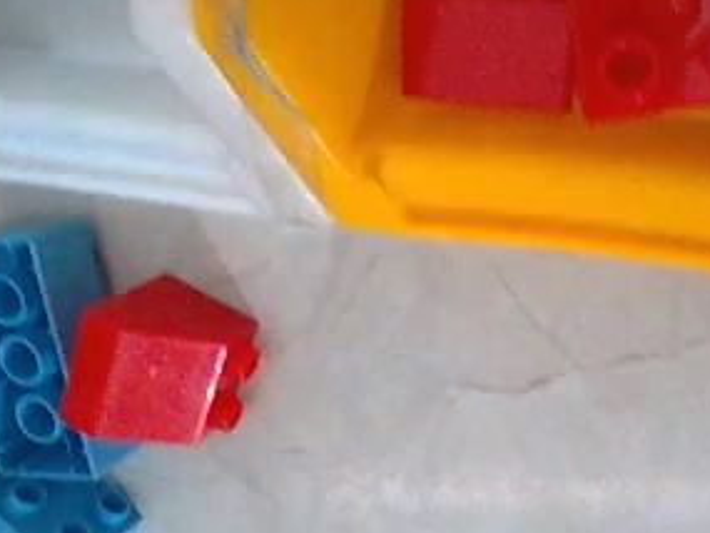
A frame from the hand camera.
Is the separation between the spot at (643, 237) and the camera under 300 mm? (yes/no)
yes

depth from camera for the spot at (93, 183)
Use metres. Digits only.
0.213

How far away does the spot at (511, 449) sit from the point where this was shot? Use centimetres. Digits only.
23.2

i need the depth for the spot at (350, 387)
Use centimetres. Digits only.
24.7

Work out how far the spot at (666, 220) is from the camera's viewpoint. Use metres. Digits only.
0.163

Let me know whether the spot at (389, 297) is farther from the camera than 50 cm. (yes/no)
no

